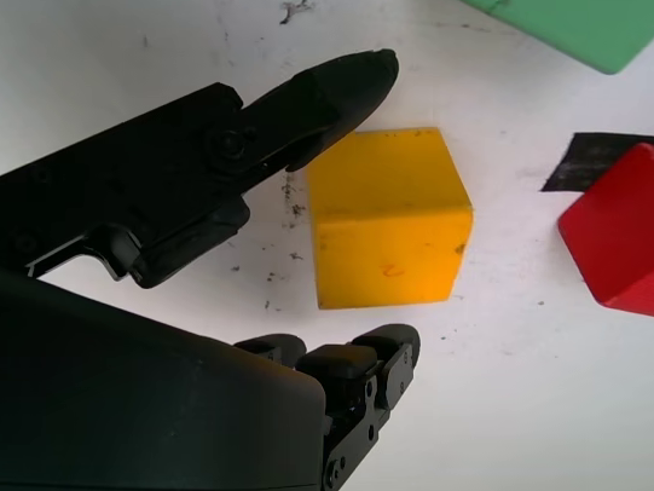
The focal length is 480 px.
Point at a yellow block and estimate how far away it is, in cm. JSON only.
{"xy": [391, 219], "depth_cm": 14.8}
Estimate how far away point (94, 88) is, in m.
0.16
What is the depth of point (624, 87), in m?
0.16
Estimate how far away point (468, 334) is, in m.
0.28
